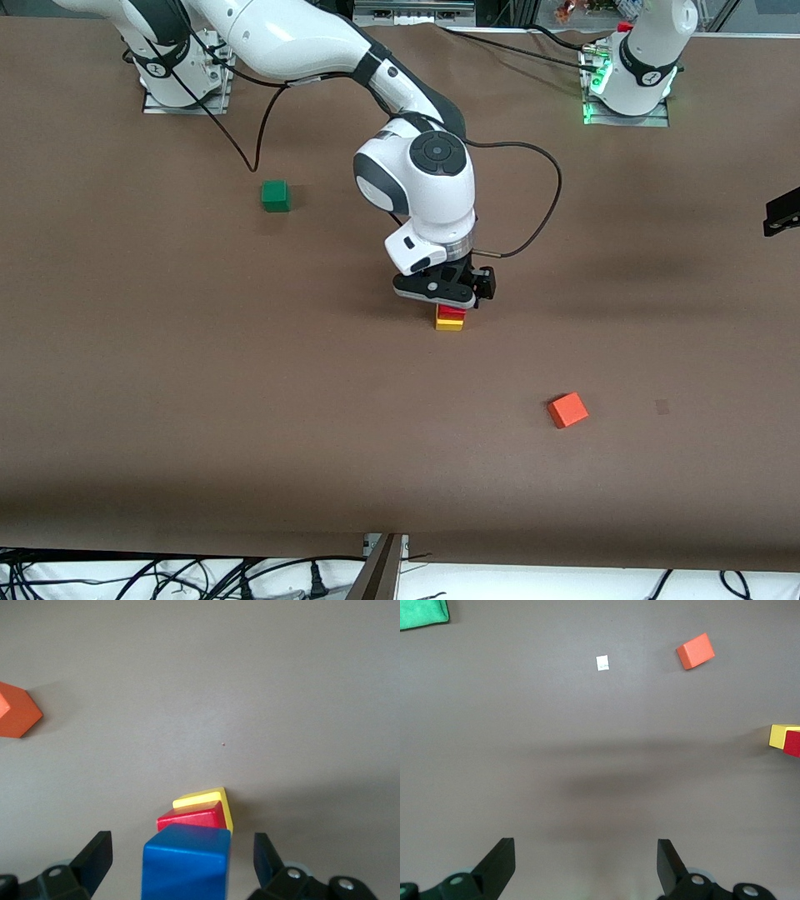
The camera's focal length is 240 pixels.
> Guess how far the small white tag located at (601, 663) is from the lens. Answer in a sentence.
It's roughly 52.8 cm from the lens.
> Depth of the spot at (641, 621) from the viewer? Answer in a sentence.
I'd say 50.8 cm.
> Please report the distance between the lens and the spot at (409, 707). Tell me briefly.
Depth: 55.7 cm.
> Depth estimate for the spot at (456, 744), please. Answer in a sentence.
It's 57.4 cm away.
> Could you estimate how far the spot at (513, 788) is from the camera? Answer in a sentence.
The camera is 59.7 cm from the spot at (513, 788).
